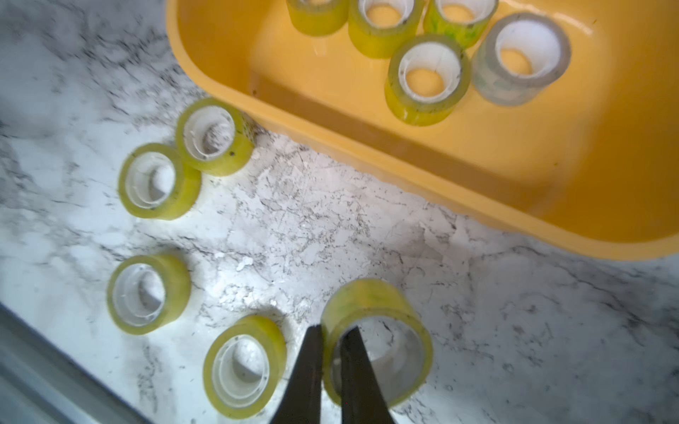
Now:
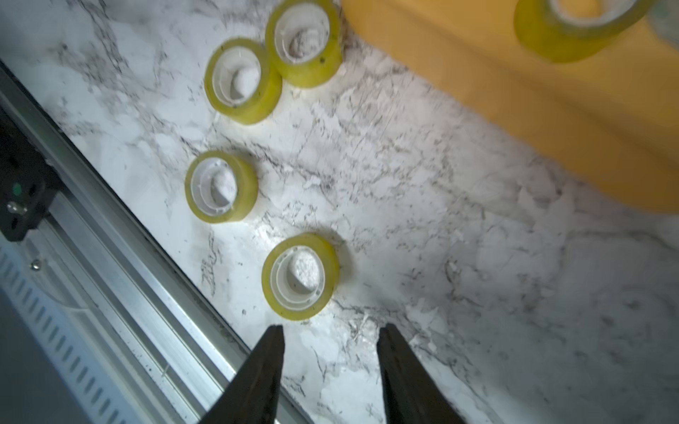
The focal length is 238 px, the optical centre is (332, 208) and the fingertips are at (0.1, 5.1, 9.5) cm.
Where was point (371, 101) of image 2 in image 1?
[286, 177]
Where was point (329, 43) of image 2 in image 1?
[236, 138]
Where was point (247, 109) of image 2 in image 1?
[165, 208]
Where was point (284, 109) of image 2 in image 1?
[207, 198]
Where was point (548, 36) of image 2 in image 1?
[408, 111]
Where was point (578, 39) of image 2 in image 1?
[428, 112]
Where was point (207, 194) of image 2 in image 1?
[135, 300]
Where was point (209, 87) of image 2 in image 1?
[123, 193]
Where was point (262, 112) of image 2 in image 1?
[183, 207]
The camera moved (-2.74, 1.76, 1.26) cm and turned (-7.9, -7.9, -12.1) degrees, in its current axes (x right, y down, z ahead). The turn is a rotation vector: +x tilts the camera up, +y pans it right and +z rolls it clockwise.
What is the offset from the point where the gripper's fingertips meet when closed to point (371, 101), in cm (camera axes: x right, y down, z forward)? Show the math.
Same point in image 1: (286, 177)
Lens distortion: small
Without the rotation = (286, 177) rotated by (7.9, 7.9, 12.1) degrees = (329, 138)
Shift in x = 329 - 371 = -42 px
Pixels from centre = 329 - 332 = -3 px
Depth = (focal length · move right - pixels from centre · move ahead) / shift = (238 · (-2.74) - (-3) · 1.26) / (-42) = (-652.12 - (-3.78)) / (-42) = -648.34 / (-42) = 15.4 cm
Right of the camera ≈ 2.5 cm
Down from the camera ≈ -6.5 cm
From the fingertips = (right, down, depth) - fingertips = (2.5, -6.5, 15.4) - (0.1, 5.1, 9.5) = (2.4, -11.6, 5.9) cm
Between the fingers? no
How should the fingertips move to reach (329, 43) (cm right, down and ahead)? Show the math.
Same point in image 1: (236, 138)
Lens distortion: small, but non-square pixels can throw off triangulation
Depth by eye ≈ 14.2 cm
Right of the camera ≈ -0.2 cm
Down from the camera ≈ -9.2 cm
From the fingertips = (right, down, depth) - fingertips = (-0.2, -9.2, 14.2) - (0.1, 5.1, 9.5) = (-0.3, -14.3, 4.7) cm
Between the fingers? no
